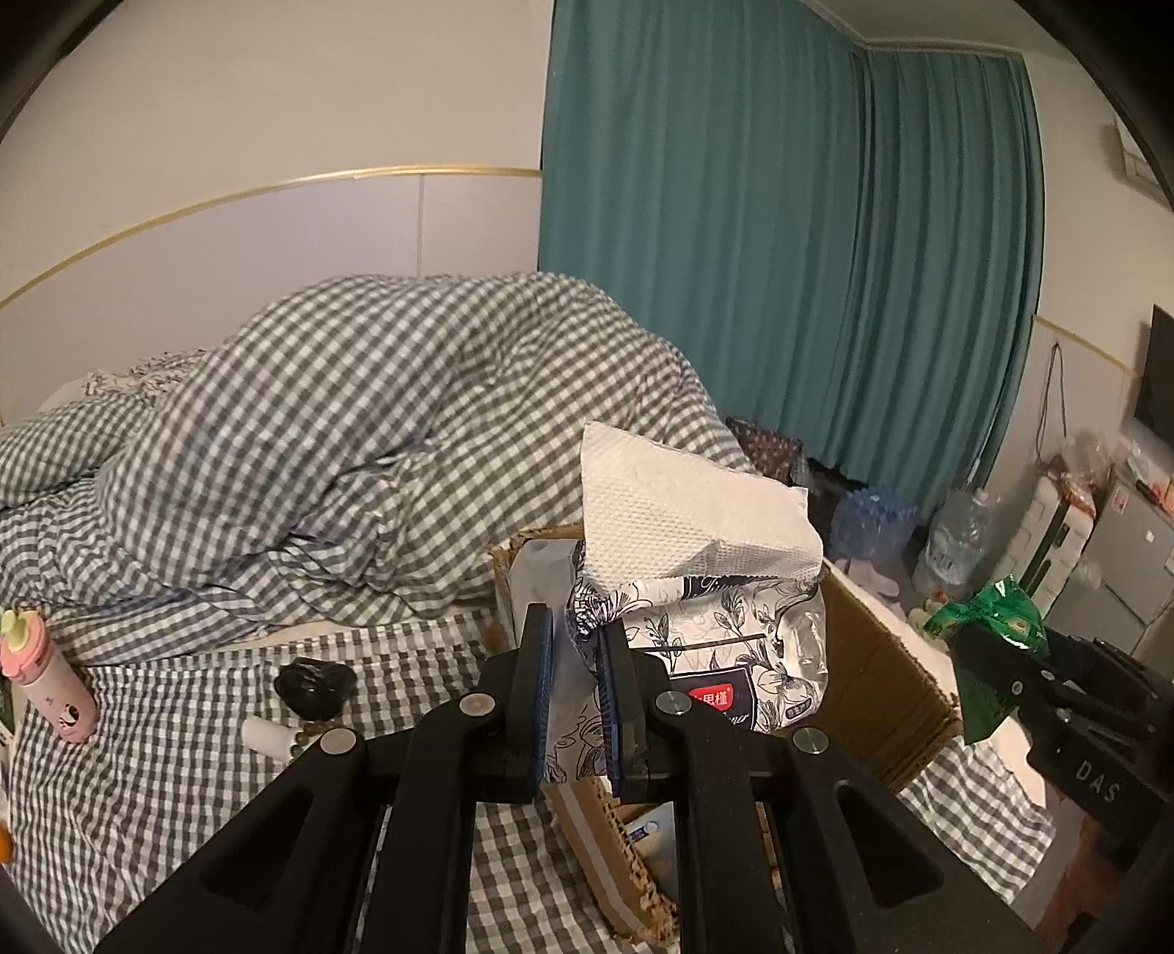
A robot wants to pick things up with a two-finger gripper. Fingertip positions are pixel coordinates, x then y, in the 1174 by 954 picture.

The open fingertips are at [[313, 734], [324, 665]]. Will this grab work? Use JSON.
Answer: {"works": false, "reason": "blocked"}

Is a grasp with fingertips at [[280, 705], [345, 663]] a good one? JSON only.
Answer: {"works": false, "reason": "slips"}

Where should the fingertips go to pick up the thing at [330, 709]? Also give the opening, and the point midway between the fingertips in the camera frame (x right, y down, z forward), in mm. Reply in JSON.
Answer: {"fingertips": [[301, 719], [324, 652]], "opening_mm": 79, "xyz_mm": [-236, 167, 344]}

